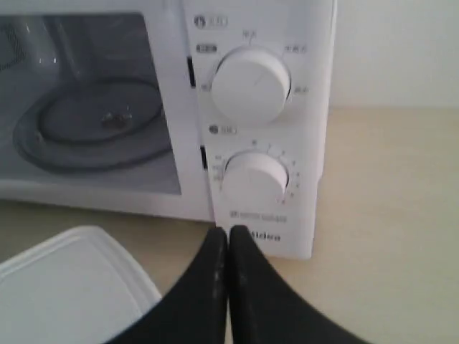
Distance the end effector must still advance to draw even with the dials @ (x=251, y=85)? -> approx. 0.099 metres
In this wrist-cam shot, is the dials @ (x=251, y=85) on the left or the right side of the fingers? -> right
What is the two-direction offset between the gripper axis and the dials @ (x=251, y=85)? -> right: 0.015 metres, then up: 0.040 metres
